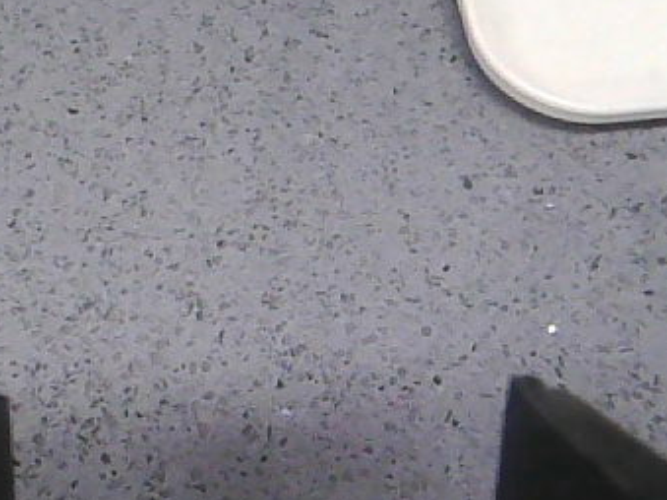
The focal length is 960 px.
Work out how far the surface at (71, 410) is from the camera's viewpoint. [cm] In this image, the depth of the surface at (71, 410) is roughly 23.7 cm.
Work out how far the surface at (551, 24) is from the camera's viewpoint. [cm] In this image, the depth of the surface at (551, 24) is roughly 30.5 cm.
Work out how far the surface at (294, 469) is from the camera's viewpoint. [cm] In this image, the depth of the surface at (294, 469) is roughly 23.7 cm.
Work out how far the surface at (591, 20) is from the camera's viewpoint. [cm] In this image, the depth of the surface at (591, 20) is roughly 30.7 cm.
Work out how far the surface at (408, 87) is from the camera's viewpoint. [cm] In this image, the depth of the surface at (408, 87) is roughly 29.0 cm.
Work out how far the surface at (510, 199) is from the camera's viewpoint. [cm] In this image, the depth of the surface at (510, 199) is roughly 27.7 cm.
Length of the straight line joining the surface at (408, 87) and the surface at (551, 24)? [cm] In the real scene, the surface at (408, 87) and the surface at (551, 24) are separated by 5.2 cm, point to point.
